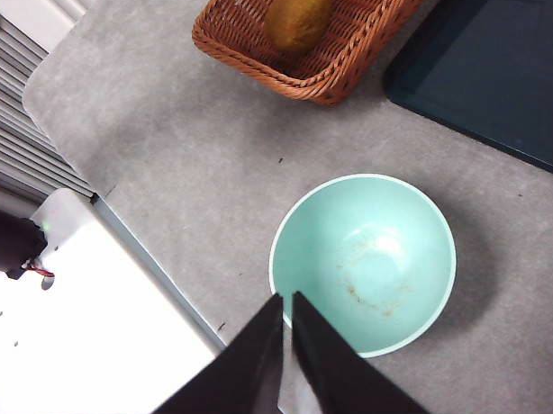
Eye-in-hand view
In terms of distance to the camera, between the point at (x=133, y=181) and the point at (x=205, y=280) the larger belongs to the point at (x=133, y=181).
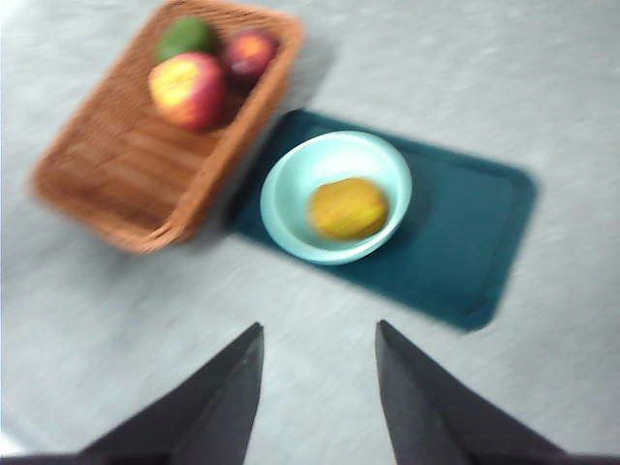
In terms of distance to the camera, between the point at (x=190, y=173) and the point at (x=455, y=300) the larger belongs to the point at (x=190, y=173).
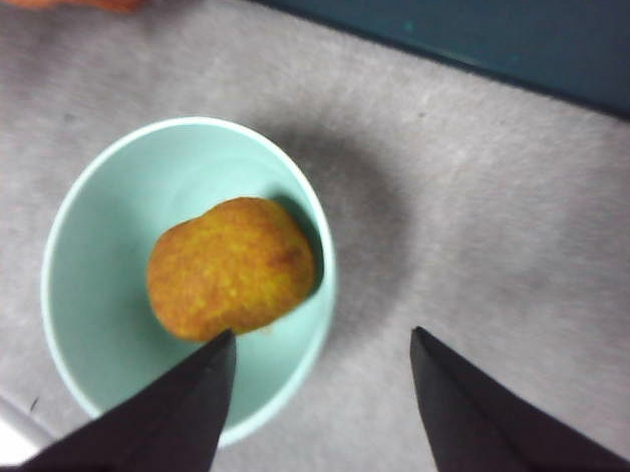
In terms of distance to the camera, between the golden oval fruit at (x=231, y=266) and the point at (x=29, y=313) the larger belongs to the point at (x=29, y=313).
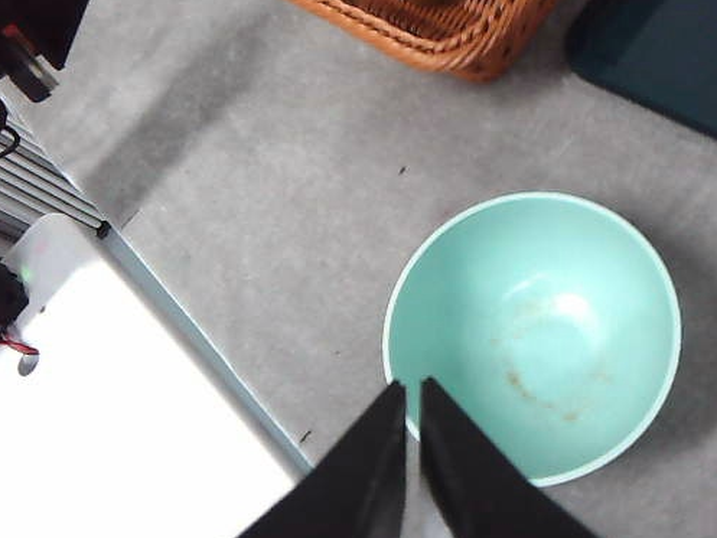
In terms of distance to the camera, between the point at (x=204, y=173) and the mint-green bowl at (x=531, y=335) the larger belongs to the point at (x=204, y=173).
